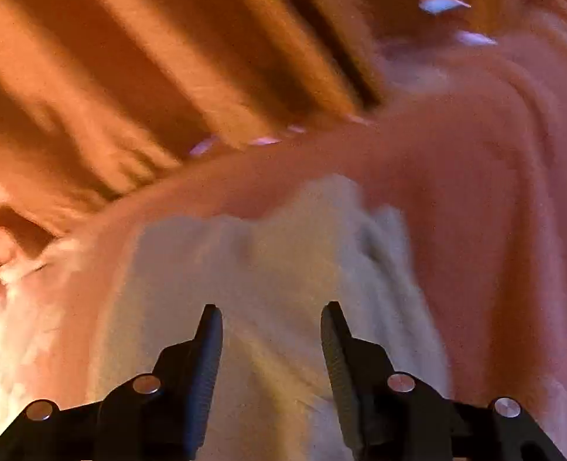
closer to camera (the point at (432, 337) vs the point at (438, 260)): point at (432, 337)
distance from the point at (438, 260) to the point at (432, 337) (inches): 2.2
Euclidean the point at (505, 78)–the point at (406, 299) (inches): 9.9
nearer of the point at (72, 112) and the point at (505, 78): point at (505, 78)
